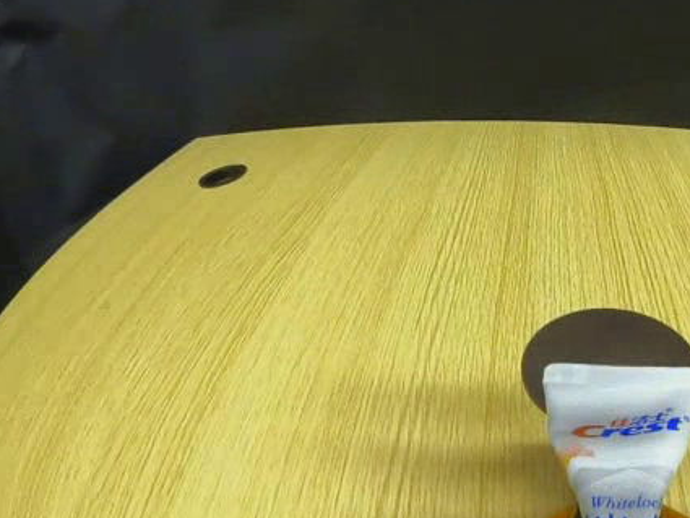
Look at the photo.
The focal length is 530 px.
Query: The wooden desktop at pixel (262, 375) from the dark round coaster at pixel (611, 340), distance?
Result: Approx. 220 mm.
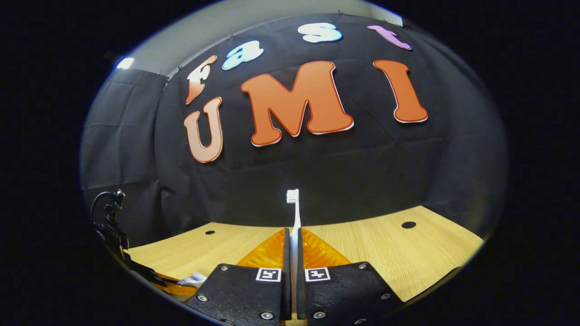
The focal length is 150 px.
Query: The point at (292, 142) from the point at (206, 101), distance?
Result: Approx. 476 mm.
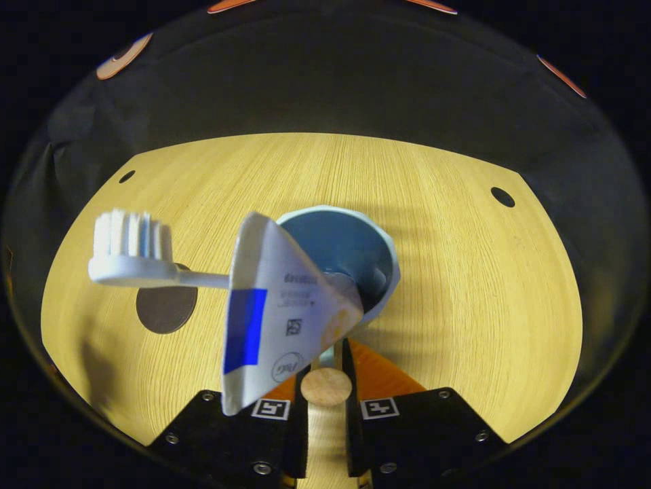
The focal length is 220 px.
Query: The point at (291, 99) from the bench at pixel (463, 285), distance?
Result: Approx. 438 mm.
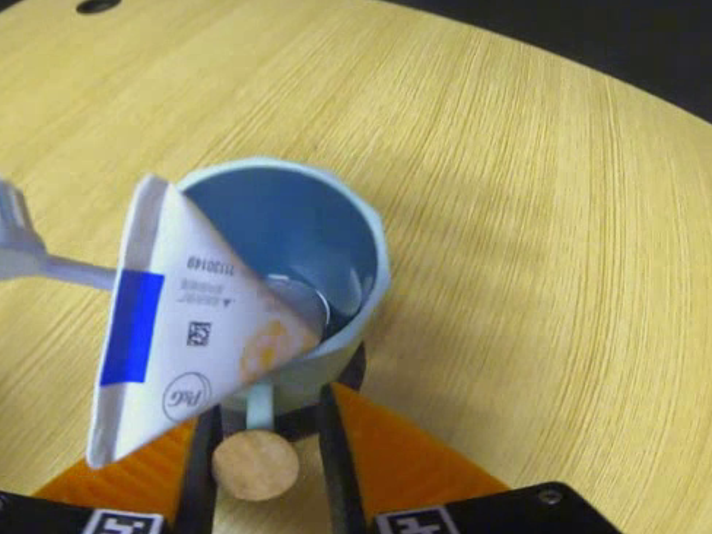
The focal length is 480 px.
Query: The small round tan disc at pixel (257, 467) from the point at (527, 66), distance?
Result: Approx. 417 mm.
